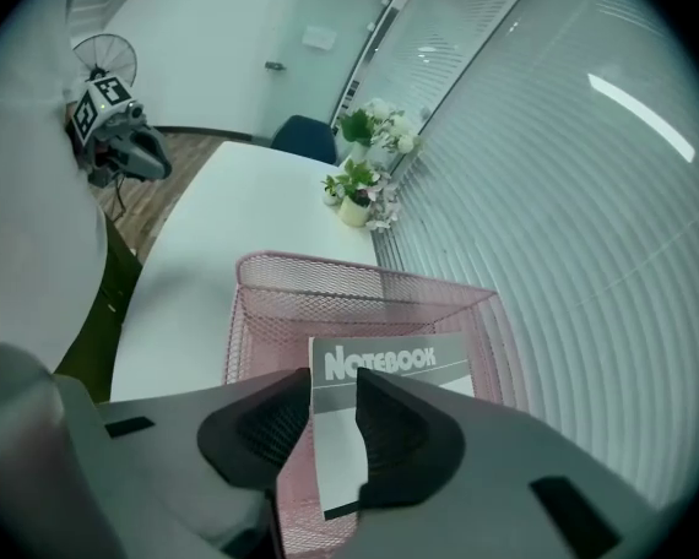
Input: i need the depth for the notebook at pixel x=395, y=364
(Unit: centimeters) Leave out the unit.
Output: 17
Input: How do pixel x=276, y=215 and pixel x=505, y=314 compare, which is closer to the camera?
Output: pixel x=505, y=314
Input: distance camera pixel x=265, y=227
(Unit: centimeters) Leave out the unit.
Output: 46
Input: Please identify which of pixel x=185, y=346 and pixel x=293, y=234 is nearest the camera.
Output: pixel x=185, y=346
Input: Judging from the image, how far is pixel x=276, y=215 from the notebook at pixel x=395, y=364 (centimeters)? Leave out the unit.
Output: 50
